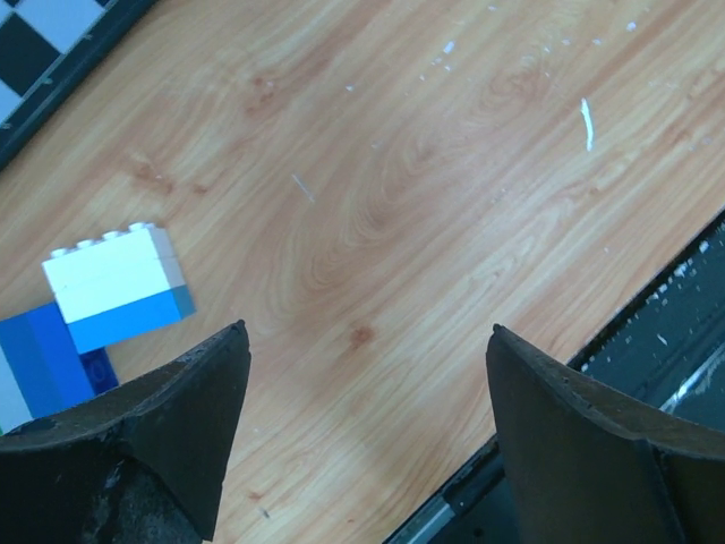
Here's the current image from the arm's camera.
Camera-to-spot at pixel (x=588, y=40) range? (Unit: millimeters)
Answer:
About 324 millimeters.
Tell me if the spot at pixel (x=2, y=280) is nearer to the camera than 140 millimeters.
Answer:
No.
Camera distance of the spot at pixel (x=597, y=49)? (Unit: millimeters)
Answer:
About 324 millimeters.
Tell me how far into the scene the spot at pixel (x=18, y=49) sits, measured from the camera. (Unit: millimeters)
Answer:
About 285 millimeters.
Please report the distance between the lens and the spot at pixel (x=350, y=499). (Unit: millimeters)
Answer:
About 336 millimeters.
What distance separates the spot at pixel (x=18, y=49) from the spot at pixel (x=350, y=499)? (Unit: millimeters)
Answer:
About 347 millimeters.
Distance from the spot at pixel (x=597, y=49) to the spot at pixel (x=298, y=193)? (Unit: millimeters)
Answer:
About 222 millimeters.
How far off is the spot at pixel (x=246, y=36) from whoever took this picture? (Unit: millimeters)
Answer:
About 312 millimeters.
